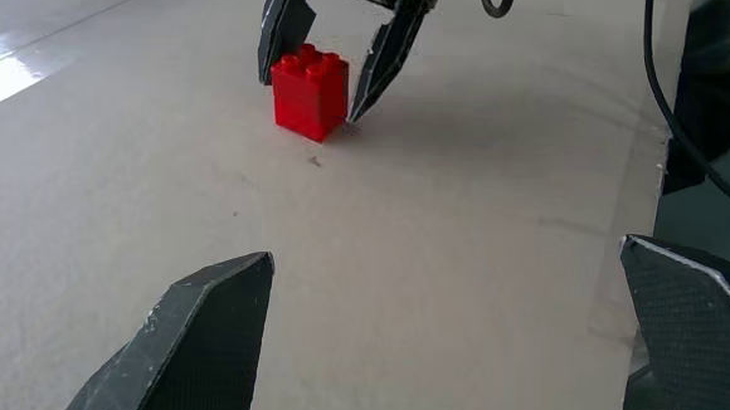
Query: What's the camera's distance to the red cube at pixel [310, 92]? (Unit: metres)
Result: Maybe 0.26 m.
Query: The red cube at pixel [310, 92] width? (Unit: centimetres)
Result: It measures about 4 cm.
